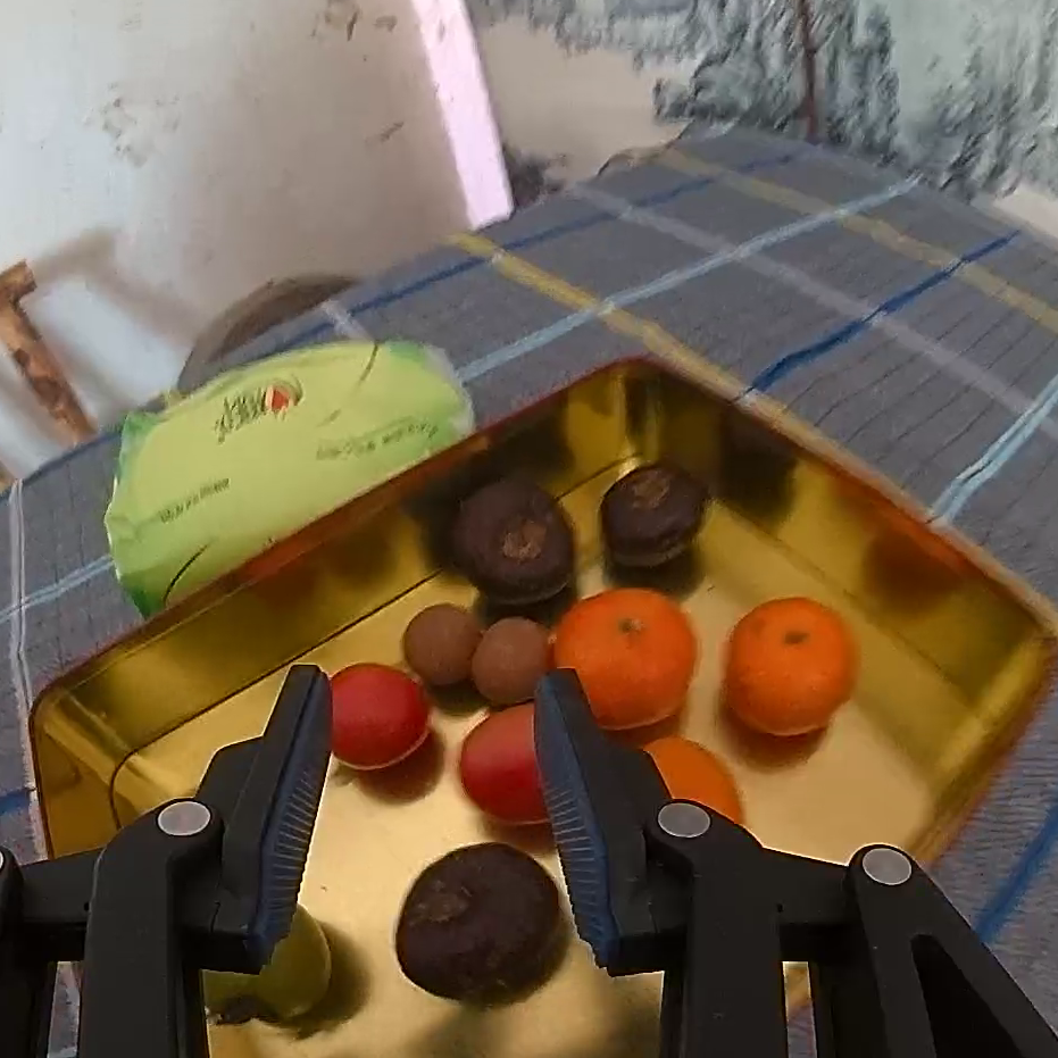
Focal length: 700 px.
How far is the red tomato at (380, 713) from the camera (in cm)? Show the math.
True span ≈ 3.0 cm
Opposite edges: (380, 663), (382, 769)
Span in pixels = √((382 − 380)² + (769 − 663)²) = 106 px
Distance = focal length × true span / span in pixels = 700 × 3.0 / 106 = 19.8 cm
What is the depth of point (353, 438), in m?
0.234
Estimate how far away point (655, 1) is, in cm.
58.6
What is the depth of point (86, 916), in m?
0.065
